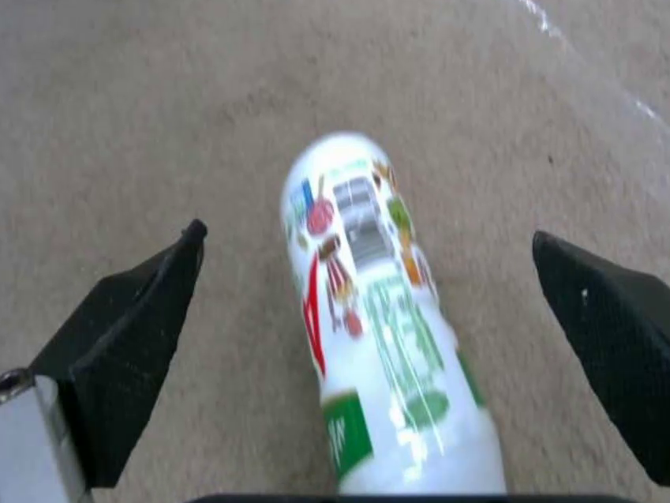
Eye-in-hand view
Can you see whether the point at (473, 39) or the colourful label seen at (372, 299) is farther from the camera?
the point at (473, 39)
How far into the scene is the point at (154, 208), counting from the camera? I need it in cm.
~21.1 cm
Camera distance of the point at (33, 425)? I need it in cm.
~6.3 cm
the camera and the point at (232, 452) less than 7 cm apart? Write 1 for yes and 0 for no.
0
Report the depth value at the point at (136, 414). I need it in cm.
~8.7 cm
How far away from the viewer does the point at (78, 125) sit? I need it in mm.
~237 mm
